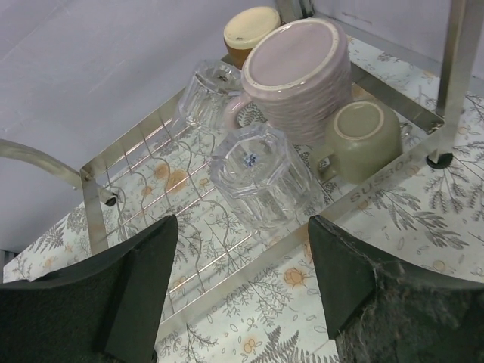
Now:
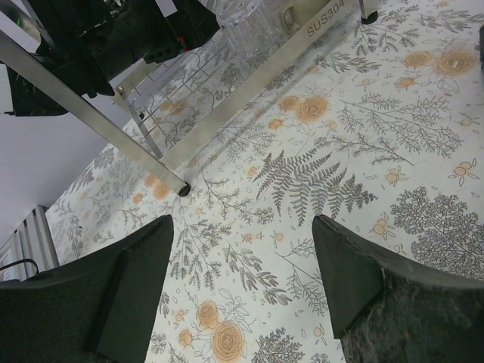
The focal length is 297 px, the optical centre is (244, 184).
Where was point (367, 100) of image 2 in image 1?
hidden
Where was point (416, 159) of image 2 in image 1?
out of view
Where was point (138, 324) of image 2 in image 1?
on the gripper
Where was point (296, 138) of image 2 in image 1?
[320, 320]
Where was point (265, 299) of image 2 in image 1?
out of view
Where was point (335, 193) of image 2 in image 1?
out of view
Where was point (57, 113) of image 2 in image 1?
moved
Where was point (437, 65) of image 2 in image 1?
out of view
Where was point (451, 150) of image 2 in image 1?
out of view
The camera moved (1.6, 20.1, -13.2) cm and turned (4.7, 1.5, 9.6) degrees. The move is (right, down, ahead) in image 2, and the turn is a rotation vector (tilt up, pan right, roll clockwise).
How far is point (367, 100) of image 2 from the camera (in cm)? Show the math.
Match in image 1: hidden, so can't triangulate
Estimated depth ≈ 37.6 cm
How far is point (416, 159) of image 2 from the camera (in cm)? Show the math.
Match in image 1: out of view, so can't triangulate
Estimated depth ≈ 31.3 cm
